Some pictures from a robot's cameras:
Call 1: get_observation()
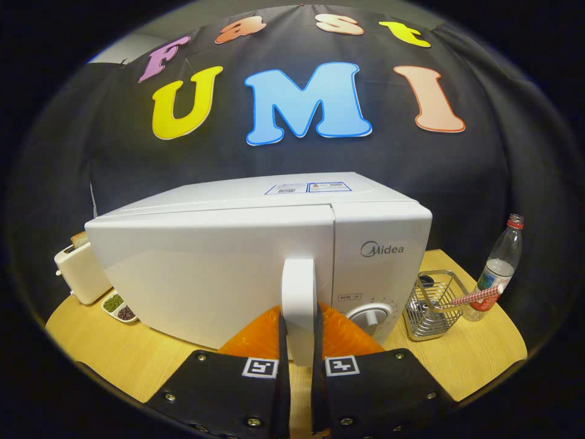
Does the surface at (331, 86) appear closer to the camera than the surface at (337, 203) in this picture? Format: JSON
{"result": false}
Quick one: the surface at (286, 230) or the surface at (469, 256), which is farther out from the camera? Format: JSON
{"result": "surface at (469, 256)"}
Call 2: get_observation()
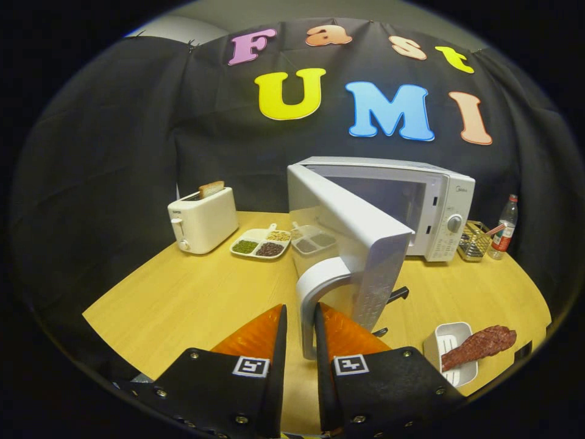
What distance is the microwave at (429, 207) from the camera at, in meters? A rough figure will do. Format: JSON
{"result_m": 0.37}
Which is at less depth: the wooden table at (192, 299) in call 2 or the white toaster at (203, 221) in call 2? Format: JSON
{"result": "wooden table"}
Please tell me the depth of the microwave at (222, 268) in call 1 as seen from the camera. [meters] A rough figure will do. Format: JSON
{"result_m": 0.14}
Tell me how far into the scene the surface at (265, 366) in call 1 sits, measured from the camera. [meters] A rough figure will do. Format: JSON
{"result_m": 0.06}
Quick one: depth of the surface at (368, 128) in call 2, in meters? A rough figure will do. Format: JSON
{"result_m": 0.69}
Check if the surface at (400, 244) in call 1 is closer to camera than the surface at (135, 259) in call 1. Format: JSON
{"result": true}
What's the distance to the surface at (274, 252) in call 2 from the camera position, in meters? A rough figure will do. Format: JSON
{"result_m": 0.51}
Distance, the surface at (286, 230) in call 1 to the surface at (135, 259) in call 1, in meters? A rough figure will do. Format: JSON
{"result_m": 0.16}
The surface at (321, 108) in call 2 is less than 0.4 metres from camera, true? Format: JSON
{"result": false}
